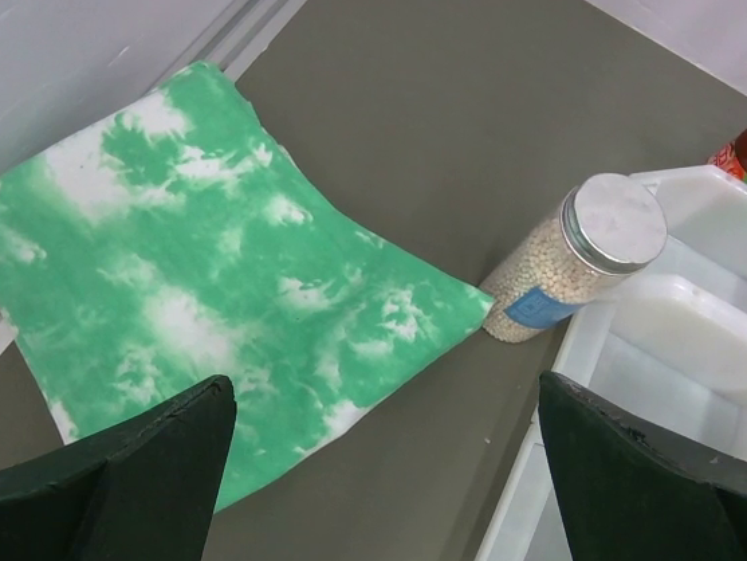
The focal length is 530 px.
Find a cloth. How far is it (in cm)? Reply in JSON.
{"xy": [161, 254], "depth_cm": 34.5}
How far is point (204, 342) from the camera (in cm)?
33.4
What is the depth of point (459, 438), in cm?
37.8
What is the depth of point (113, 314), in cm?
32.5
